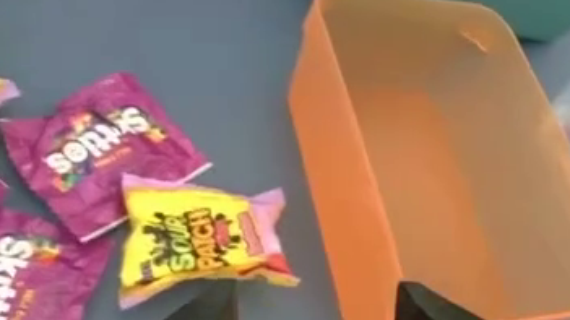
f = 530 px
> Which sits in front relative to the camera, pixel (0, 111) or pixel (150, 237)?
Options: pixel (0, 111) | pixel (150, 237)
pixel (150, 237)
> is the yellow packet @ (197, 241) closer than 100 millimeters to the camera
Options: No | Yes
No
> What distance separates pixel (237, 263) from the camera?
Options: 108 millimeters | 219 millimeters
219 millimeters
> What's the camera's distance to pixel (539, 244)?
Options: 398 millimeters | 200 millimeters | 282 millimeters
282 millimeters
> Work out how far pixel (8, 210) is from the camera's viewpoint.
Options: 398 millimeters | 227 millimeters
227 millimeters
